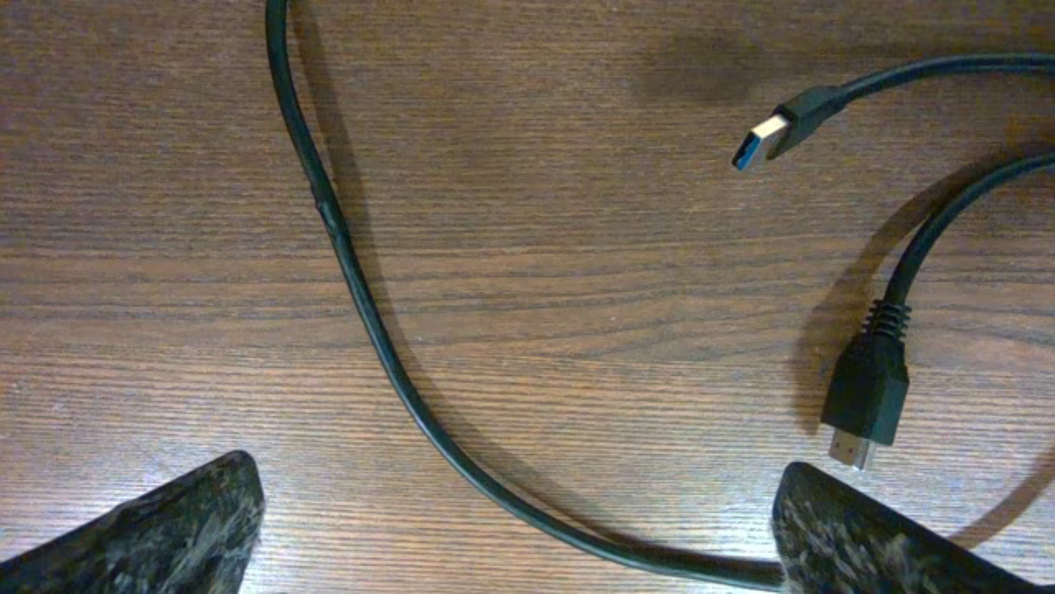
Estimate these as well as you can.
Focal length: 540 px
Operator: Can u tell how long the small plug @ [869, 378] is
Robot: 52 millimetres
Operator: Give me the range from the camera to the small plug @ [869, 378].
Robot: 162 millimetres
